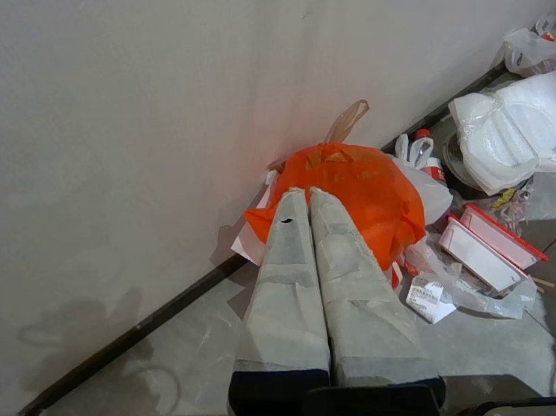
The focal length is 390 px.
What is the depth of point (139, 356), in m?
0.717
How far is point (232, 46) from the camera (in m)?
0.381
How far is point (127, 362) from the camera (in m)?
0.712
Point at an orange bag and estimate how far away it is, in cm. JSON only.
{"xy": [353, 171], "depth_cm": 53.1}
